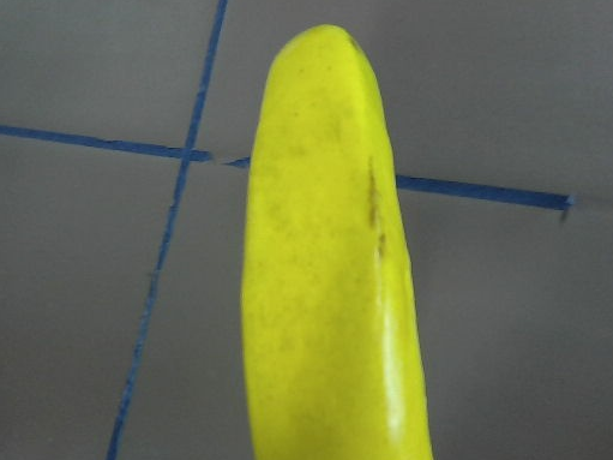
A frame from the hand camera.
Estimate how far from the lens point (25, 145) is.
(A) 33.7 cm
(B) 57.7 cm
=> B
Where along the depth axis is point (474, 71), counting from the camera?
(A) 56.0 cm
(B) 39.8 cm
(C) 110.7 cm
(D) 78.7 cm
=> B
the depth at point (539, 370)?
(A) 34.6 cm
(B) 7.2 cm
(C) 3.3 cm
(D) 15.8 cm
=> A
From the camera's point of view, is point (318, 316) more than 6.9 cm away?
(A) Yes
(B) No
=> A
